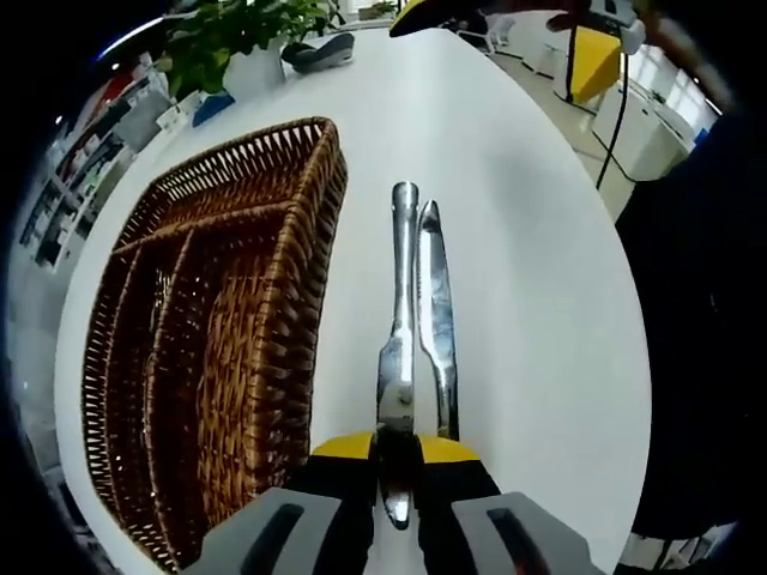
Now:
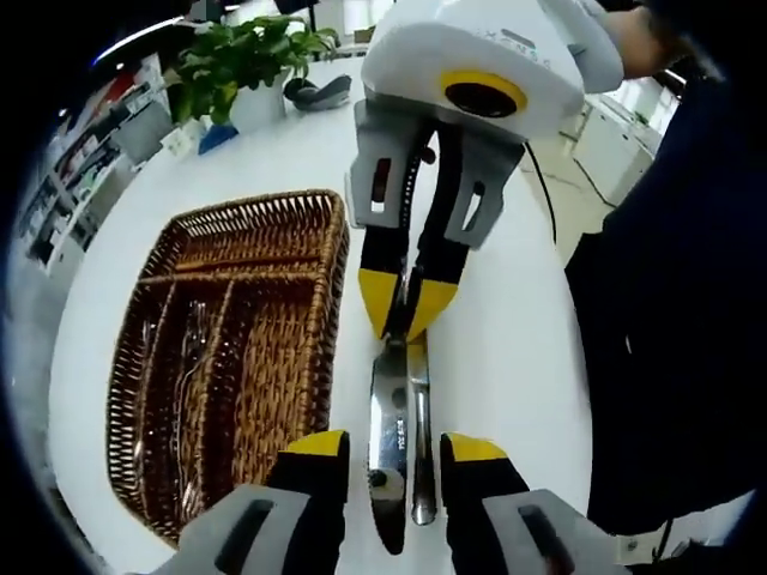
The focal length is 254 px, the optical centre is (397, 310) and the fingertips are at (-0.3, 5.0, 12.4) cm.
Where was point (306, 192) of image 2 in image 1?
[291, 123]
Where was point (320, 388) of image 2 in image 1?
[293, 369]
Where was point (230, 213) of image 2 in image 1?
[209, 164]
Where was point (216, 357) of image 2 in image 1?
[167, 328]
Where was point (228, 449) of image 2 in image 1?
[190, 448]
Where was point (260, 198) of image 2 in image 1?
[239, 139]
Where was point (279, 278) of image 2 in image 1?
[245, 216]
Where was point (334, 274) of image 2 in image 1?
[322, 211]
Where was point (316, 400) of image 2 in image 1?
[286, 387]
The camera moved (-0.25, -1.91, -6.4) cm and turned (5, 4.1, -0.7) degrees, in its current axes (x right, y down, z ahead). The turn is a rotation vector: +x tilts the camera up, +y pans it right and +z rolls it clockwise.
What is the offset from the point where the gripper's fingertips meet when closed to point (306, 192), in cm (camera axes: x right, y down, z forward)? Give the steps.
Same point in image 1: (291, 123)
Lens distortion: too large to triangulate
Depth by eye ≈ 21.3 cm
Right of the camera ≈ -8.8 cm
Down from the camera ≈ -11.3 cm
Offset = (right, down, depth) − fingertips = (-8.8, -11.3, 21.3) − (-0.3, 5.0, 12.4) = (-8.5, -16.3, 8.9) cm
Would the fingertips close on that exact spot? no
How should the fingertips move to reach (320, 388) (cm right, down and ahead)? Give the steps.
Same point in image 1: (293, 369)
Lens distortion: small
With the camera's turn undone = (293, 369) rotated by (-5, -4.1, 0.7) degrees = (267, 394)
Disparity in x = 267 − 320 = -53 px
Pixels from centre = 267 − 397 = -130 px
Depth = (focal length × move right − pixels from centre × move ahead) ÷ disparity = (254 × (-0.25) − (-130) × (-6.4)) ÷ (-53) = (-63.5 − 832) ÷ (-53) = -895.5 ÷ (-53) = 16.9 cm
Right of the camera ≈ -5.5 cm
Down from the camera ≈ 5.6 cm
Offset = (right, down, depth) − fingertips = (-5.5, 5.6, 16.9) − (-0.3, 5.0, 12.4) = (-5.2, 0.6, 4.5) cm
Would the fingertips close on that exact spot? no
